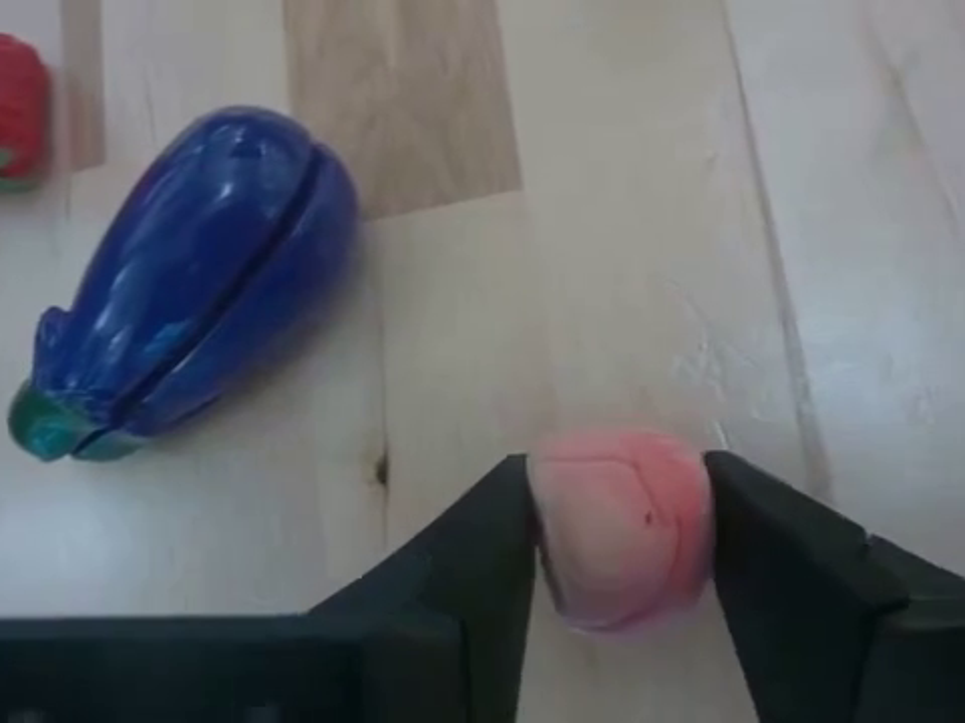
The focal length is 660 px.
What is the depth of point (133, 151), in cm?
13.4
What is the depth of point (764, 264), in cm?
11.2
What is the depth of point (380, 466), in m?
0.118
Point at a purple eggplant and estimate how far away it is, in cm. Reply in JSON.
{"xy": [194, 272], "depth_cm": 9.7}
